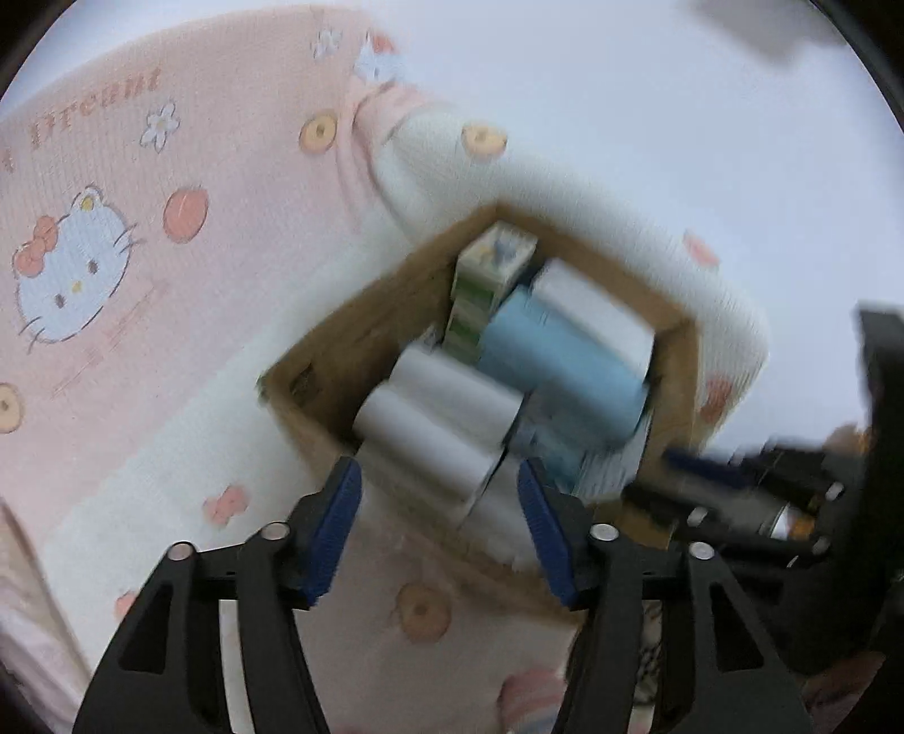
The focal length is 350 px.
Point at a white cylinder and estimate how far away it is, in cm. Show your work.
Location: (463, 396)
Edges: (396, 364), (512, 424)
Apparent size = √((512 − 396)² + (424 − 364)²) = 131 px
True size ≈ 9.9 cm
Distance from the camera = focal length × true size ÷ apparent size = 350 × 9.9 ÷ 131 = 26.5 cm
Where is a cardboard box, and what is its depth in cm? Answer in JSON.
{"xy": [318, 385], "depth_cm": 21.7}
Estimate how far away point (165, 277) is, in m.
0.311
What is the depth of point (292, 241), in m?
0.414
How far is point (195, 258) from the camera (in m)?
0.333
